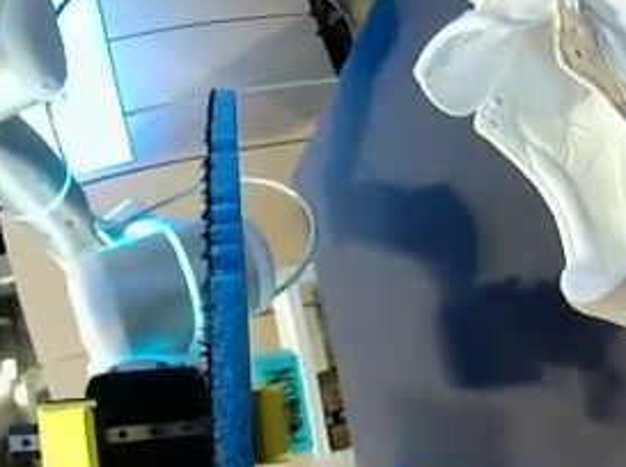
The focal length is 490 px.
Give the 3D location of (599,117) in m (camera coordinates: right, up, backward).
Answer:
(0.172, 0.080, -0.251)

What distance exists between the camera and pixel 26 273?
206.6 centimetres

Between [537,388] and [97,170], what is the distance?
6.339 ft

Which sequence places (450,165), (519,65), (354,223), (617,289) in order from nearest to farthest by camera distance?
(617,289) < (519,65) < (450,165) < (354,223)

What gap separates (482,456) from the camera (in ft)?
1.634

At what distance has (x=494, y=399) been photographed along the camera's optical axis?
0.472 meters

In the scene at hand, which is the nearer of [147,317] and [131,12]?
[147,317]

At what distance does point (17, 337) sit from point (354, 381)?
7.052 m

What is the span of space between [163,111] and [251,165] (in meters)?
0.514

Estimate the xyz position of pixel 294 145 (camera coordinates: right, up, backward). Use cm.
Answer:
(-8.1, 43.9, -237.6)

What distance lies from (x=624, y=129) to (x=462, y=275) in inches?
12.00

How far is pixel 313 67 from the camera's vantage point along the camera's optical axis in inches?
99.46

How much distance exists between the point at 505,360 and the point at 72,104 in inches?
74.64

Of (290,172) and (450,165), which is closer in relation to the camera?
(450,165)

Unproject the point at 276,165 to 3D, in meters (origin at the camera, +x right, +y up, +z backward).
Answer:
(-0.169, 0.330, -2.337)

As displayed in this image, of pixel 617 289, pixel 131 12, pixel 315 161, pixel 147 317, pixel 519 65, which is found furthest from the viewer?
pixel 131 12

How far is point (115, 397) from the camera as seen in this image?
0.209m

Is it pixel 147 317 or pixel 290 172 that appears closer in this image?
pixel 147 317

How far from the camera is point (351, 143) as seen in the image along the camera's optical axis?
767 millimetres

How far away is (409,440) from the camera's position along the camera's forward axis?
2.337 feet

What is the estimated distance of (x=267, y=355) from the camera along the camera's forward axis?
192.7 cm

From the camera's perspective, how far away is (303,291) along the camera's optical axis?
208.7cm

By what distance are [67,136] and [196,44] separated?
2.939ft
